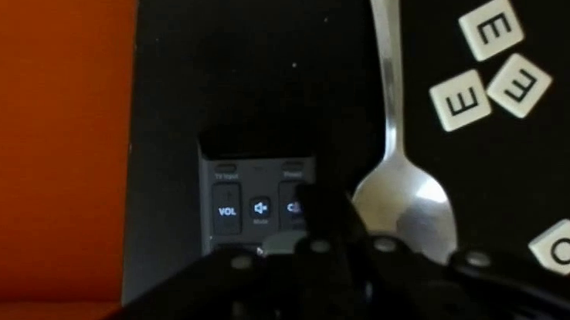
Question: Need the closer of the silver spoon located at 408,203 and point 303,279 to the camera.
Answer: Point 303,279

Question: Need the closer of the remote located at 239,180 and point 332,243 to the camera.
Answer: Point 332,243

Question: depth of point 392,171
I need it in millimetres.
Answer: Roughly 229 mm

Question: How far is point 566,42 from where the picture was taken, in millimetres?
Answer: Roughly 231 mm

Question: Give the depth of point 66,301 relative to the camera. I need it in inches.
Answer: Roughly 26.7 in

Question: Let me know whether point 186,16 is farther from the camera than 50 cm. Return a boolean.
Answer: False

